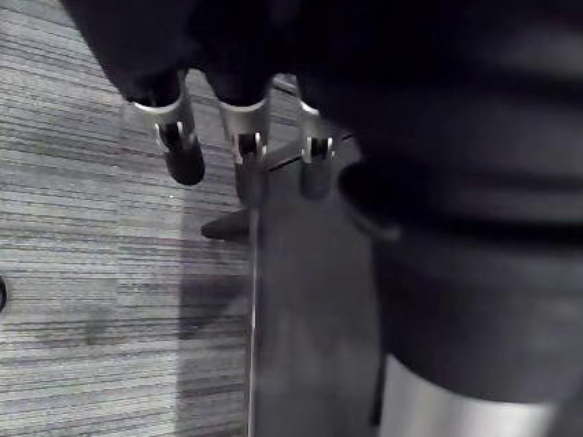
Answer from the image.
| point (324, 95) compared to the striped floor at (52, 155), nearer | Point (324, 95). |
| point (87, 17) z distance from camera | 9.8 cm. |
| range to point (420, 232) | 6.6 cm. |
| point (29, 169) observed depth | 53.7 cm. |
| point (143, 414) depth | 57.5 cm. |
